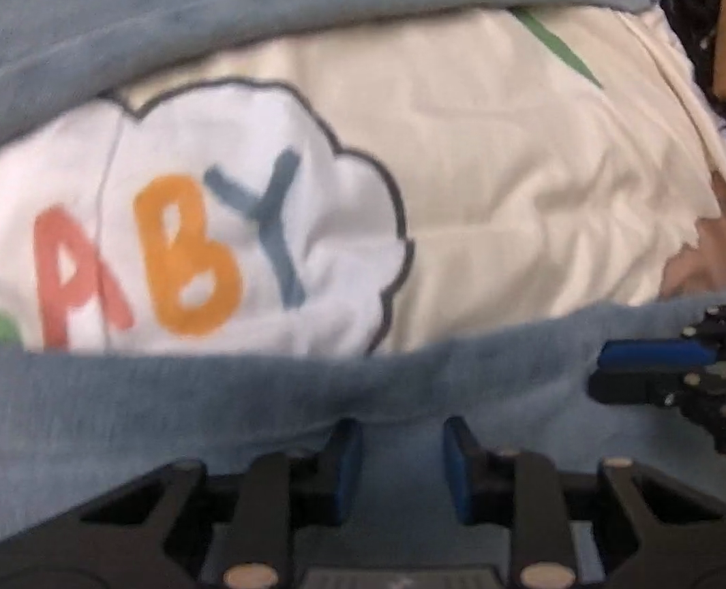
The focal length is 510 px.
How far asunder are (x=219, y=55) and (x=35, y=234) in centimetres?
8.3

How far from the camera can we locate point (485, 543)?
0.498 ft

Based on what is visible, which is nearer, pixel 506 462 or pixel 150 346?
pixel 506 462

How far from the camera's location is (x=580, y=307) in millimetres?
201

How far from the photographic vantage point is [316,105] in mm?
162

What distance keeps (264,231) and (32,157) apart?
0.248ft

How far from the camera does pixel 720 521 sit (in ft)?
0.195

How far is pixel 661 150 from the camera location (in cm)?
25.2

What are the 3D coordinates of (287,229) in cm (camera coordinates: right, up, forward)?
(-2.3, 2.0, 15.1)

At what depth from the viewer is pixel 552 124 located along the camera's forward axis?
8.58 inches

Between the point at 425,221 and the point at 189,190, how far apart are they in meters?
0.081

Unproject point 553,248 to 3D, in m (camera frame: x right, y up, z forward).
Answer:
(0.080, 0.019, 0.202)

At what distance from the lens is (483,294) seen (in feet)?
0.592

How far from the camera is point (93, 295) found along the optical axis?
123 mm

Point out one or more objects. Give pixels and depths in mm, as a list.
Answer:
- white cloud [146,219]: 132 mm

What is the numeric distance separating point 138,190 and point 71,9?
0.074 metres

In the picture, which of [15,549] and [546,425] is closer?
[15,549]

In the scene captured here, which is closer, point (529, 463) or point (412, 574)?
point (412, 574)
